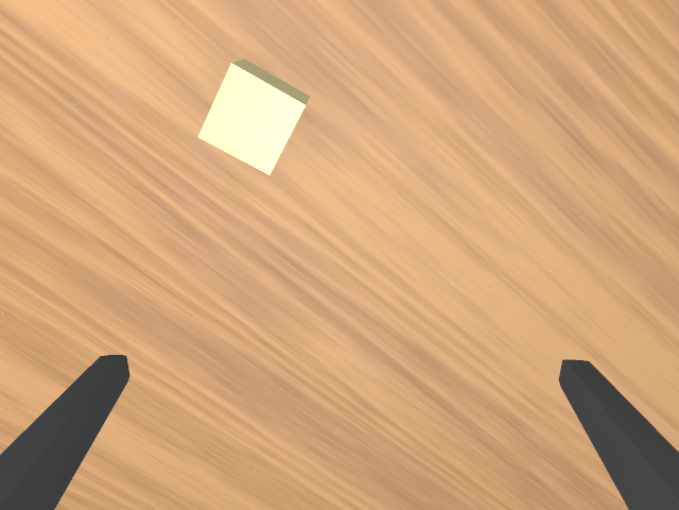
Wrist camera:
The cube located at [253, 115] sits 24.3 centimeters from the camera.
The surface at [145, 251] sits 31.0 centimeters from the camera.
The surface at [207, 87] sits 27.4 centimeters from the camera.
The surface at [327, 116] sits 28.0 centimeters from the camera.
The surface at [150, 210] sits 30.0 centimeters from the camera.
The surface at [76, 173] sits 29.2 centimeters from the camera.
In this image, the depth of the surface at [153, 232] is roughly 30.5 centimeters.
